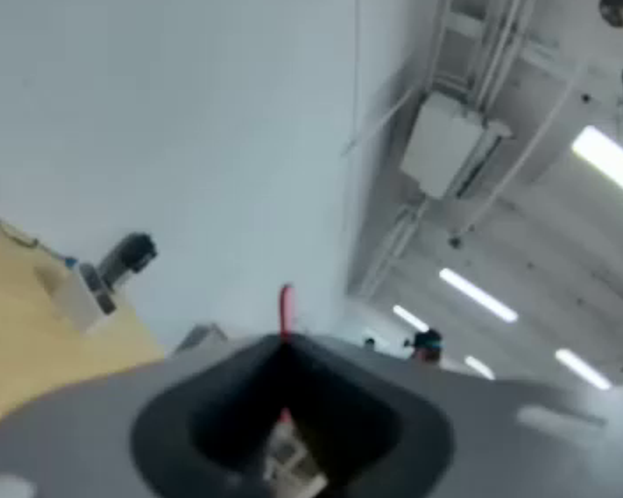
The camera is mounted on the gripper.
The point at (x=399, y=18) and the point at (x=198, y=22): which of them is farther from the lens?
Of the point at (x=399, y=18) and the point at (x=198, y=22), the one farther from the camera is the point at (x=399, y=18).
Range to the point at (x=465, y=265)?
The point at (x=465, y=265) has a depth from the camera of 400 cm.
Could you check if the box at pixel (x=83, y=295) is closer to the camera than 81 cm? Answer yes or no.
Yes.
